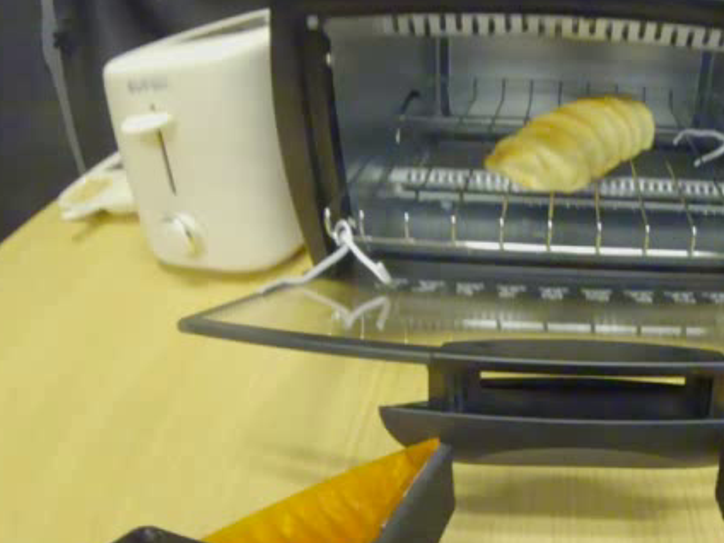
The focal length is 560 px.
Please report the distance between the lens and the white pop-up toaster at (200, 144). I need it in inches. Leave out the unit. 11.6
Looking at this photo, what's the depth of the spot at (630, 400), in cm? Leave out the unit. 13.5
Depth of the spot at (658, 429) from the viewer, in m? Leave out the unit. 0.121
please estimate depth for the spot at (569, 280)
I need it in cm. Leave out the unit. 26.7
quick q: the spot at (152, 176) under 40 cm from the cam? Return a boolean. true
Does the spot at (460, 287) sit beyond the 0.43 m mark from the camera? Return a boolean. false
